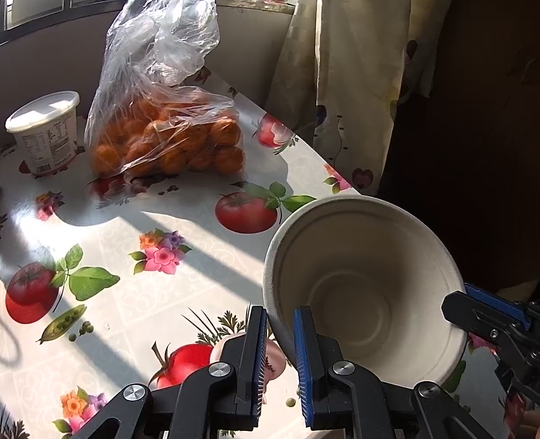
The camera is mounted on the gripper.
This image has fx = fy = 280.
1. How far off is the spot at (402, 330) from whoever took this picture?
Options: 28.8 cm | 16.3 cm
16.3 cm
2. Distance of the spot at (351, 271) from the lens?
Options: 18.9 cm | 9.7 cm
18.9 cm
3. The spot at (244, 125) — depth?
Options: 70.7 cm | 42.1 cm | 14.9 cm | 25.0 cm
42.1 cm
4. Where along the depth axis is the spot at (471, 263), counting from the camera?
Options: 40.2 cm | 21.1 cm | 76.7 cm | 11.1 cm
76.7 cm
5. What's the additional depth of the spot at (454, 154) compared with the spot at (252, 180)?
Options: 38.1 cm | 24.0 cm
38.1 cm
